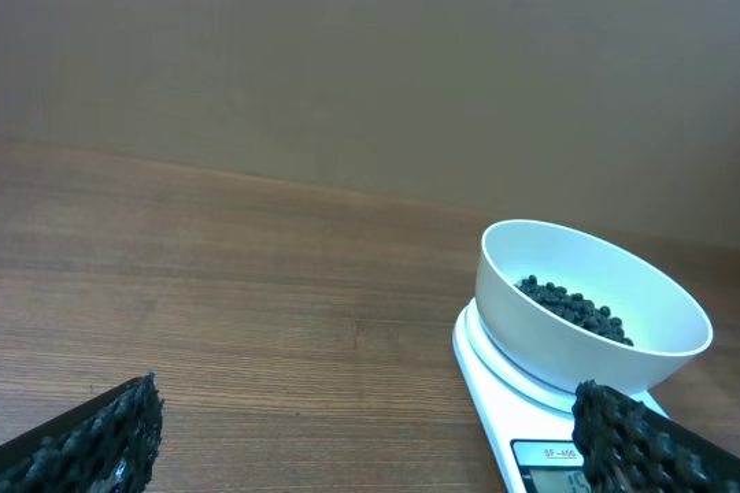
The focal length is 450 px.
Estimate the straight-line distance from the gripper tips to the bowl at x=570, y=356. Answer: About 0.222 m.
Up or down, going by the wrist camera, to point the end effector at the scale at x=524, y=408? Answer: Down.
How far past the fingertips, in the pointing direction, is the scale? Answer: About 0.155 m.
Is the scale left or right of the gripper, and by how much? Answer: 0.101 m to the right.
